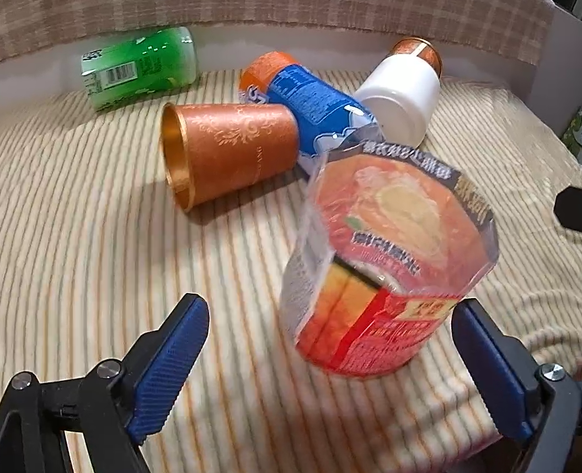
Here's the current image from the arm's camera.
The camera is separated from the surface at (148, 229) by 0.227 metres.
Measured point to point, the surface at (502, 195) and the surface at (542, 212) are 0.050 metres apart.
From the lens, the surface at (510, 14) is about 0.360 metres away.
